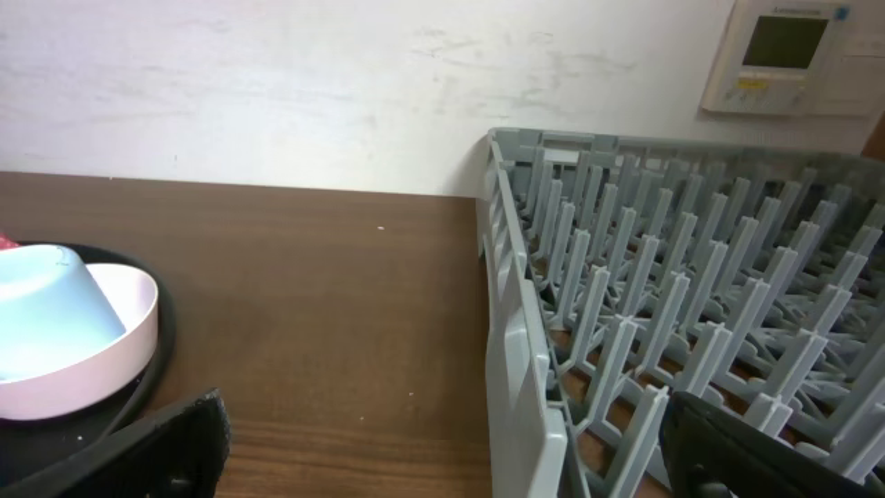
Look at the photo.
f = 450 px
**When the white bowl seen at x=50, y=394 is dragged toward the photo's centre, which side of it leads, right or left?
A: left
B: right**
B

**To put the round black tray seen at x=42, y=441 at the image centre by turning the camera, should the camera turn right or left?
A: right
B: left**
B

